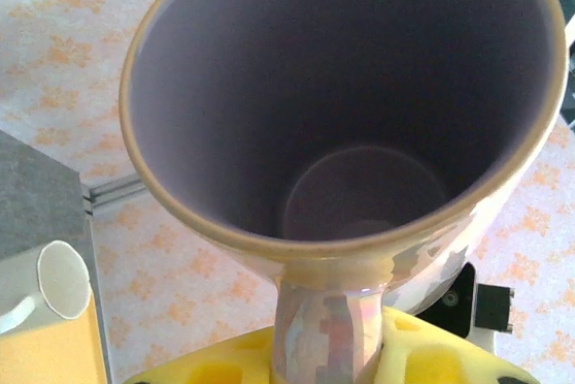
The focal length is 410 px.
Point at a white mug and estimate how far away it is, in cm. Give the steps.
Pixel: (46, 302)
Edges: (28, 251), (46, 325)
Size in the image = √((46 − 28)² + (325 − 251)²) = 76 px
True size ≈ 7.6 cm
Distance from the camera = focal length × true size / size in the image = 410 × 7.6 / 76 = 41.0 cm
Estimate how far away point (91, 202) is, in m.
0.803
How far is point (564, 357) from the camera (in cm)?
67.8
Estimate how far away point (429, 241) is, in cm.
6.5
